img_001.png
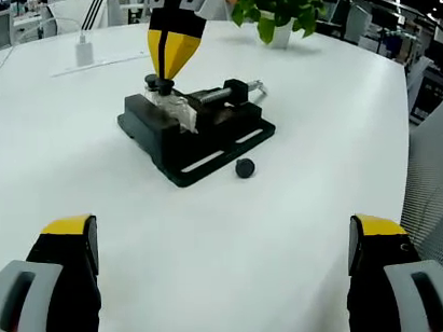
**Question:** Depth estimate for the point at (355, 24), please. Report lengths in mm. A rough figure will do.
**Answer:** 3253 millimeters

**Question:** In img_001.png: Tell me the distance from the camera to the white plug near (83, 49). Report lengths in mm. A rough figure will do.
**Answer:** 377 millimeters

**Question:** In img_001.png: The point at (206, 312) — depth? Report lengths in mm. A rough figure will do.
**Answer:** 120 millimeters

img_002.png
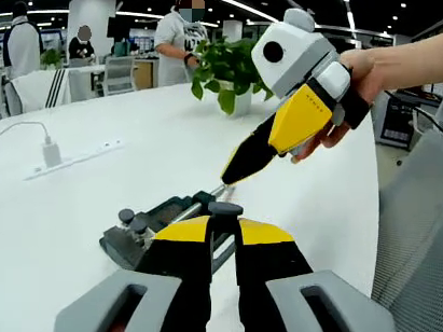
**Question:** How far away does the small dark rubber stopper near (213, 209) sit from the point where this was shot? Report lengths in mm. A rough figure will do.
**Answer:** 121 millimeters

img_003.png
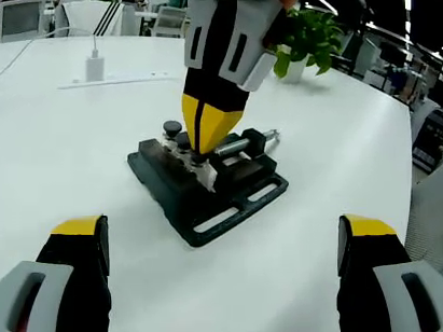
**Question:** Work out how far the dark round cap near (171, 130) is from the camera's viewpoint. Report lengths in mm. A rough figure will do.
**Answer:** 214 millimeters

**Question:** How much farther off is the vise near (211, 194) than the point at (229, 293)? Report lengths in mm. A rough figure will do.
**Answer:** 49 millimeters

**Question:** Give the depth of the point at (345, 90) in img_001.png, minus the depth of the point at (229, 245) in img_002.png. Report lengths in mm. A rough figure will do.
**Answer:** 185 millimeters

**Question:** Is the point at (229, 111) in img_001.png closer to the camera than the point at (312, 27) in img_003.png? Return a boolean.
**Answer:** true

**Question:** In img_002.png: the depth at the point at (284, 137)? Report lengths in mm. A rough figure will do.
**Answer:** 130 millimeters

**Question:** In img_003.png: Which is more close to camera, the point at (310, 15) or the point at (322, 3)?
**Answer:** the point at (310, 15)

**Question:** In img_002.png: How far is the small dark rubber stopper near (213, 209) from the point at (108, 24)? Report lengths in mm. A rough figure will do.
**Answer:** 5962 millimeters

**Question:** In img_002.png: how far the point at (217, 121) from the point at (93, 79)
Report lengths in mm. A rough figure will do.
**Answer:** 3395 millimeters

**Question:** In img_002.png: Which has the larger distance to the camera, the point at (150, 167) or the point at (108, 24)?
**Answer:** the point at (108, 24)

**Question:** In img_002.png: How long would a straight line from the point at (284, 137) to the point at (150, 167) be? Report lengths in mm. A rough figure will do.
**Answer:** 380 millimeters

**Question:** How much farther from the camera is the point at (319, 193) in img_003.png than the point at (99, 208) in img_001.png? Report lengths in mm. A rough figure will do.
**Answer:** 124 millimeters

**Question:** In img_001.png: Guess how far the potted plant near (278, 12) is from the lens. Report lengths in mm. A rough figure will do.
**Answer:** 618 millimeters

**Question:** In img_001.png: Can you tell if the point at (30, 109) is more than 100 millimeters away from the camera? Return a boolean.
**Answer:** true

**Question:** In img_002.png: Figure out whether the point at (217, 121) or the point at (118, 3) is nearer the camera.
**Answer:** the point at (217, 121)

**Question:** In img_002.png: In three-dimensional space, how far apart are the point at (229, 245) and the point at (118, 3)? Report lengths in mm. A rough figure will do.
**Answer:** 6237 millimeters

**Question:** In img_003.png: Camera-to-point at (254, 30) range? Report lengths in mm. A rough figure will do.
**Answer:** 124 millimeters

